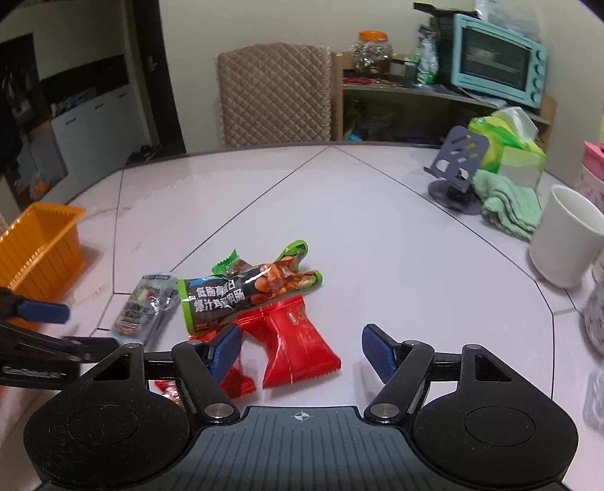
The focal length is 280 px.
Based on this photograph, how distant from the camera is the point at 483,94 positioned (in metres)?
0.761

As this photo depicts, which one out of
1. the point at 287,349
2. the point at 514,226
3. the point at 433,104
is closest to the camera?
the point at 287,349

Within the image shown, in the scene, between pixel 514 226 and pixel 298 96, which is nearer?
pixel 514 226

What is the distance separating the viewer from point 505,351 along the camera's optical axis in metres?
0.177

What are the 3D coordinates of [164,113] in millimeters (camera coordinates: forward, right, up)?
(2524, -1511, 1621)

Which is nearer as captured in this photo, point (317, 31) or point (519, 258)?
point (519, 258)

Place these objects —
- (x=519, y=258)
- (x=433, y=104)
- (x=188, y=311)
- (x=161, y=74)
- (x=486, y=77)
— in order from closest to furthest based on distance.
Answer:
(x=188, y=311), (x=519, y=258), (x=486, y=77), (x=433, y=104), (x=161, y=74)

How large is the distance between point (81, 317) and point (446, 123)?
144.8cm

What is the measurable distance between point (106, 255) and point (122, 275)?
59mm

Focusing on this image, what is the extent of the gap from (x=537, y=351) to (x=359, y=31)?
1241 millimetres

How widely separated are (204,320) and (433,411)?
17.6cm

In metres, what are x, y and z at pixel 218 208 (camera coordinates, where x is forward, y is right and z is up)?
(0.345, -0.107, 0.067)

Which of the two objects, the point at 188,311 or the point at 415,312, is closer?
the point at 188,311

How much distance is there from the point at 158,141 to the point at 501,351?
11.361ft

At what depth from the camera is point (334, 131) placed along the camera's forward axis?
94.3cm

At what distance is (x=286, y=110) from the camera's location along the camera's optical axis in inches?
37.41

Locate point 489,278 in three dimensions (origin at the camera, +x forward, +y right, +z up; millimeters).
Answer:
(234, 184, -18)

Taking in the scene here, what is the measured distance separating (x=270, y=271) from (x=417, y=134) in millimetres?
1255

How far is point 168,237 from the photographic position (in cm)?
30.9

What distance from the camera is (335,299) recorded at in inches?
9.12

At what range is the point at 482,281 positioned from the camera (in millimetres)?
232

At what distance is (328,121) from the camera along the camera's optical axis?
963mm

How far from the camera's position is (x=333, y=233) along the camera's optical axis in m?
0.295
